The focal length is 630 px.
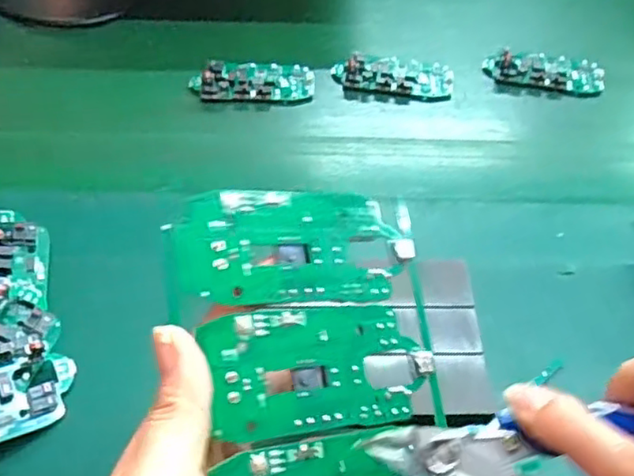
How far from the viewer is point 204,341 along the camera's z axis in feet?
0.733

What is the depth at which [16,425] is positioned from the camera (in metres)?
0.313

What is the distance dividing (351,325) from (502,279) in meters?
0.163

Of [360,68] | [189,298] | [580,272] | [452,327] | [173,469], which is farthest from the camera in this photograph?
[360,68]

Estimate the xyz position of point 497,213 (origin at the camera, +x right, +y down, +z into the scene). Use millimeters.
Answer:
(119, -16, 412)

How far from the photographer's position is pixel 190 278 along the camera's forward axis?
8.98 inches

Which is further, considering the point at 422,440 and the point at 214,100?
the point at 214,100

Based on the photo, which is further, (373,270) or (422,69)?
(422,69)

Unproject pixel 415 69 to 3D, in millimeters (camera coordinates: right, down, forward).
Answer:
(81, -138, 515)

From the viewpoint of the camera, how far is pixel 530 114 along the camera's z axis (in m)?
0.506

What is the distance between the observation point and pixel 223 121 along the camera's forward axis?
481 mm

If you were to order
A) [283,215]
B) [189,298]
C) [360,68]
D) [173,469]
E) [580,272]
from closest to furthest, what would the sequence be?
[173,469], [189,298], [283,215], [580,272], [360,68]

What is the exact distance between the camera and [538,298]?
14.92 inches

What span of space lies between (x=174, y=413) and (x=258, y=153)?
0.288 m

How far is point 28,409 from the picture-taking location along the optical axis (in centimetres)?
31.8

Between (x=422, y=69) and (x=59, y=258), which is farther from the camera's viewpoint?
(x=422, y=69)

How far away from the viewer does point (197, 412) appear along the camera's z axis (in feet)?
0.644

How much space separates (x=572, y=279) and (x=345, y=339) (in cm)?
20.6

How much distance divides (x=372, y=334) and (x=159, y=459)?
0.100m

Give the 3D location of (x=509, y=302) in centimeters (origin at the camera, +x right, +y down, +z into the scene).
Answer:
(11.5, 3.8, 37.3)

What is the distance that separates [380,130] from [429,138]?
0.037 m

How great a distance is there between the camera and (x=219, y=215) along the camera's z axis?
0.240 meters

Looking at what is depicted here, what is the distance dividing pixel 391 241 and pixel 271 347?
0.073m
